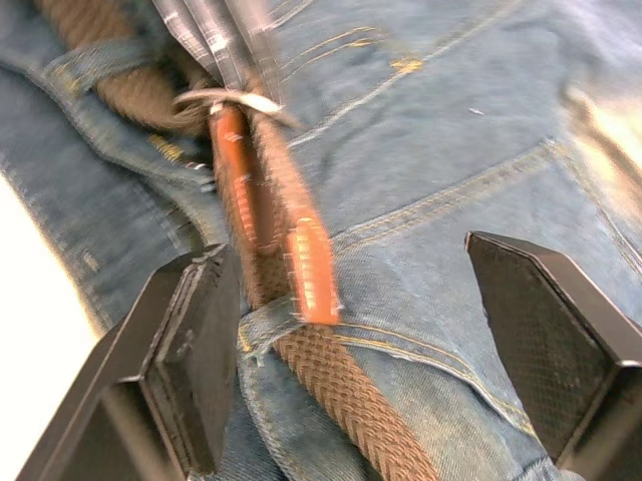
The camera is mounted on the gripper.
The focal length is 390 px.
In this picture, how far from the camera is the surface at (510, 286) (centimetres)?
approximately 8.2 centimetres
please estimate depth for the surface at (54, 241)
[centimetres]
approximately 16.5 centimetres
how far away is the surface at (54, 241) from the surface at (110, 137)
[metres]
approximately 0.050 metres
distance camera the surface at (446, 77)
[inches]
approximately 10.3 inches
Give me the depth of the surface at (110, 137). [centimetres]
approximately 16.6 centimetres
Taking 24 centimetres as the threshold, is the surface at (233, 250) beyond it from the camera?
no
